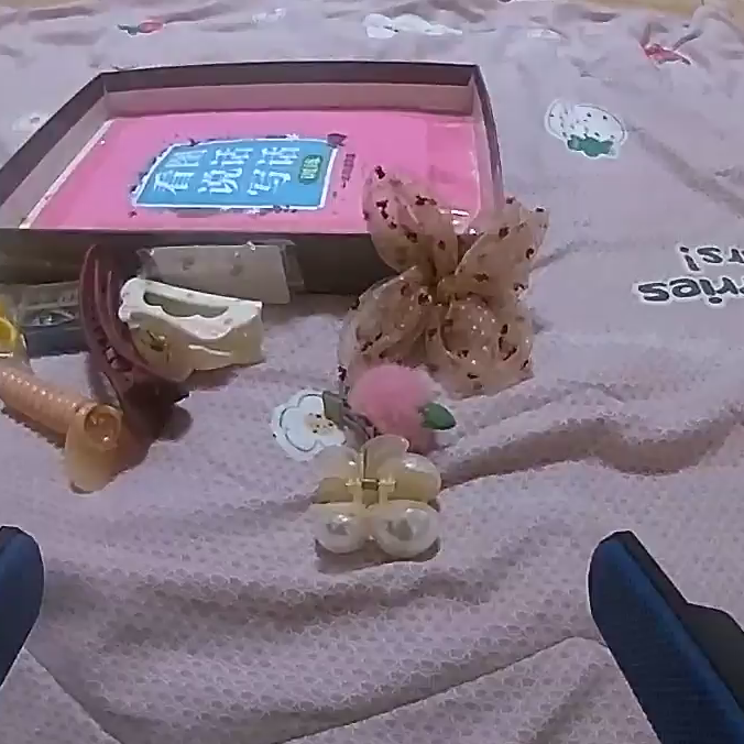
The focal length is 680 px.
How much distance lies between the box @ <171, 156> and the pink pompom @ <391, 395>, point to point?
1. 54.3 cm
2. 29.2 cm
2
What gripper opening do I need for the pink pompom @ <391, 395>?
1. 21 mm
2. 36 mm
2
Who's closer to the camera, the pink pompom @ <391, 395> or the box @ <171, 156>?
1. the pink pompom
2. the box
1
